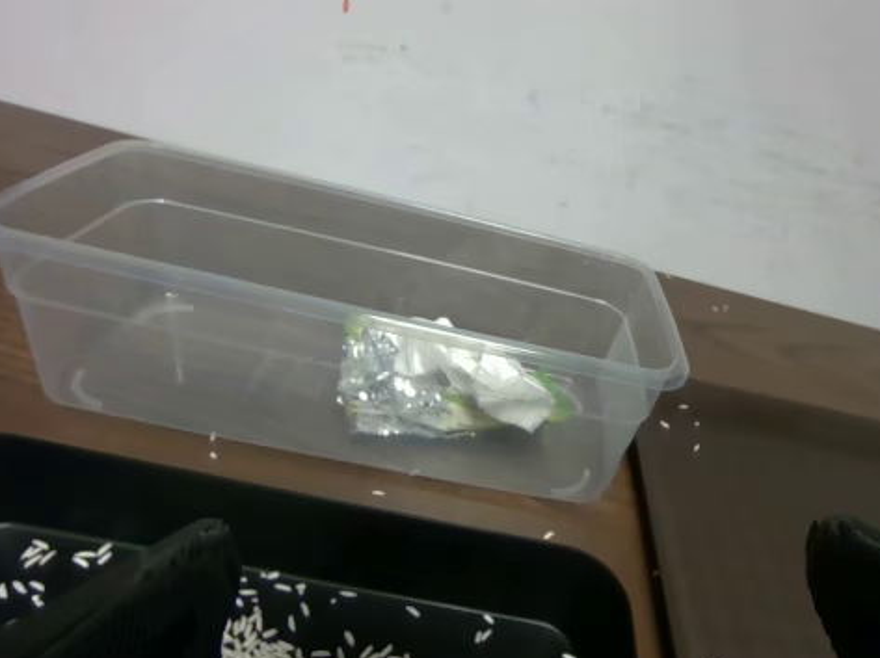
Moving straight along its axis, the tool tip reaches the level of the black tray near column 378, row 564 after 11 cm.
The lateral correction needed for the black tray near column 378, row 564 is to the left.
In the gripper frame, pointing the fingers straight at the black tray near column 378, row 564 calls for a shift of 6 cm left and 12 cm down.
